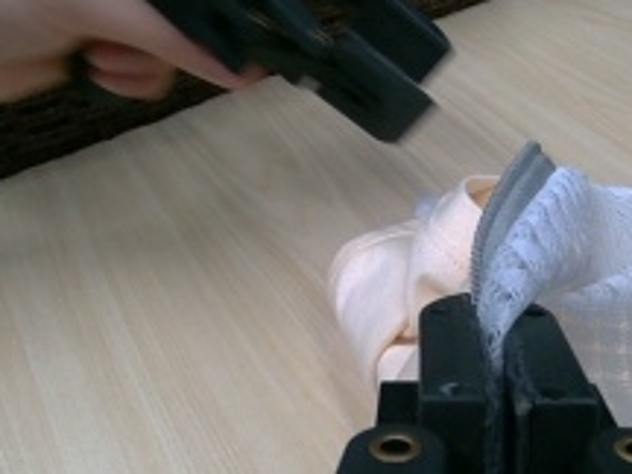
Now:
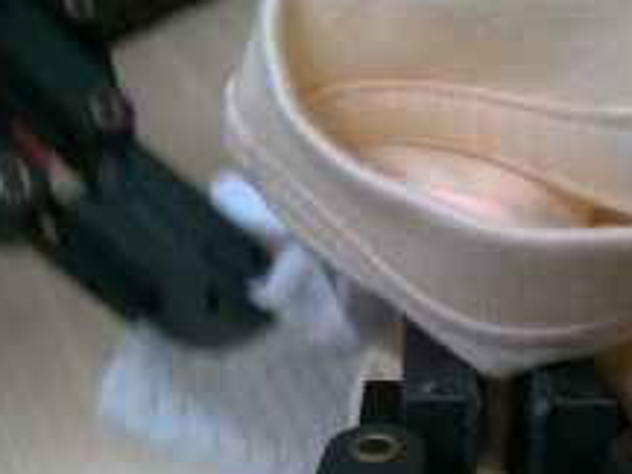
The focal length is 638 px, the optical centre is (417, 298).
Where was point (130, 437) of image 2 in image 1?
[60, 397]
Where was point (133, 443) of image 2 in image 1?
[61, 400]
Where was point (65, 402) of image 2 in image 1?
[20, 375]
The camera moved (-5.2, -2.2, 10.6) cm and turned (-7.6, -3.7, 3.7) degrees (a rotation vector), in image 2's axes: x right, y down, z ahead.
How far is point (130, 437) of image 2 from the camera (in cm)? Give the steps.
Same point in image 1: (60, 397)
Lens distortion: small
Without the rotation = (60, 397) rotated by (7.6, 3.7, -3.7) degrees = (121, 330)
Shift in y = 330 − 437 = -107 px
Pixels from centre = 330 − 298 = 32 px
Depth = (focal length × move down − pixels from centre × move ahead) / shift = (638 × (-2.2) − 32 × 10.6) / (-107) = (-1403.6 − 339.2) / (-107) = -1742.8 / (-107) = 16.3 cm
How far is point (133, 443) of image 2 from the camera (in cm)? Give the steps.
Same point in image 1: (61, 400)
Lens distortion: small
Without the rotation = (61, 400) rotated by (7.6, 3.7, -3.7) degrees = (122, 333)
Shift in y = 333 − 443 = -110 px
Pixels from centre = 333 − 298 = 35 px
Depth = (focal length × move down − pixels from centre × move ahead) / shift = (638 × (-2.2) − 35 × 10.6) / (-110) = (-1403.6 − 371) / (-110) = -1774.6 / (-110) = 16.1 cm
